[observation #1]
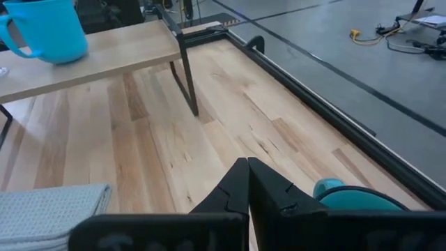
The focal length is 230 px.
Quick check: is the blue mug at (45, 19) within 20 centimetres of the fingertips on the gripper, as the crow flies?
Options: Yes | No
No
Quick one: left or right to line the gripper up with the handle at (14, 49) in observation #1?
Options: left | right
left
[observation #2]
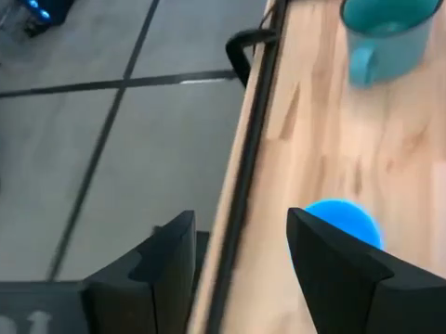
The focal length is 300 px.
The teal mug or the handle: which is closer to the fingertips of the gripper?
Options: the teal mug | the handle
the handle
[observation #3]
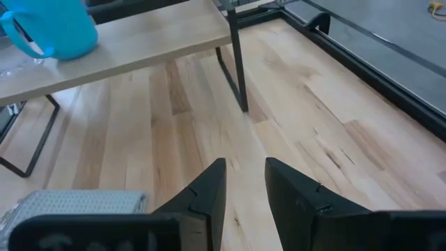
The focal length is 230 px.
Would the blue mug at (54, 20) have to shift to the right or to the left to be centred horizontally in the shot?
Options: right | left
right
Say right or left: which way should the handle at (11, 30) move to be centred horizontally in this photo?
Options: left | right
right
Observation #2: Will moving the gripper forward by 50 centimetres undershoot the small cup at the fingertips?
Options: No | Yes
No
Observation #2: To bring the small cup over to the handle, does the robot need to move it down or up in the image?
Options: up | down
up
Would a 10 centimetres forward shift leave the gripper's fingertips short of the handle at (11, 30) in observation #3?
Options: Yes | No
Yes
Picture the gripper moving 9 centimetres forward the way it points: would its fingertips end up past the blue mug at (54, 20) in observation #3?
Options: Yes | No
No
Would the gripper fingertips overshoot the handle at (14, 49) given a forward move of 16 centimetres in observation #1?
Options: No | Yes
No
